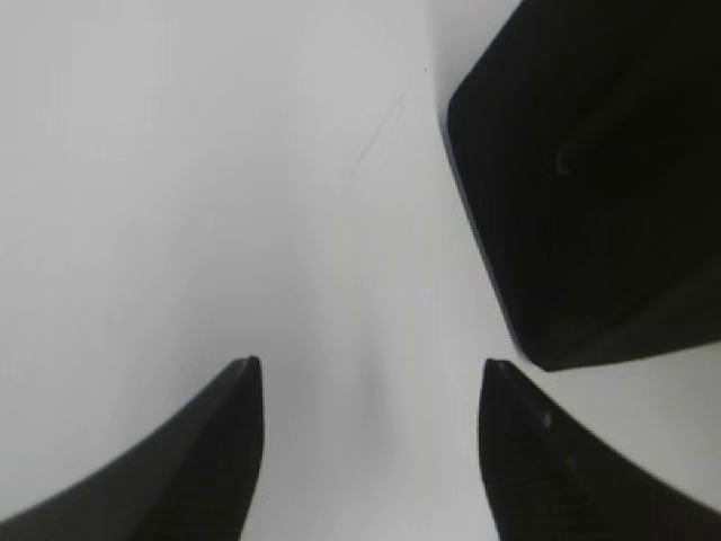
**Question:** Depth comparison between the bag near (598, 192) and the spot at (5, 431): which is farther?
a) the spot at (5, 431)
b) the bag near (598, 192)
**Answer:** a

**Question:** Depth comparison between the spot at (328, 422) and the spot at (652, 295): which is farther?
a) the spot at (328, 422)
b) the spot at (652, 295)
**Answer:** a

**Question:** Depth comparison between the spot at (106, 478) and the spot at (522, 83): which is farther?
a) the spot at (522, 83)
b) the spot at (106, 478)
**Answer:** a

